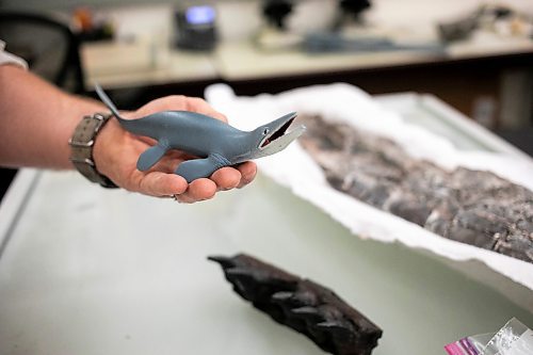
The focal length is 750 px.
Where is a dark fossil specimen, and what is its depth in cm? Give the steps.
Location: (301, 305)
Edge pixels: (209, 258), (375, 345)
Size in the image = √((375 - 209)² + (345 - 258)²) = 187 px
Actual size ≈ 15.9 cm
Distance = focal length × actual size / size in the image = 750 × 15.9 / 187 = 63.8 cm
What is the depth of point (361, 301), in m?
0.677
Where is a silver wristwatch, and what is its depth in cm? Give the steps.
Location: (86, 148)
Edge pixels: (85, 116), (92, 181)
Size in the image = √((92 - 85)² + (181 - 116)²) = 65 px
Actual size ≈ 6.1 cm
Distance = focal length × actual size / size in the image = 750 × 6.1 / 65 = 70.4 cm
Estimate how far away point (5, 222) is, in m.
0.780
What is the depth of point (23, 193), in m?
0.845
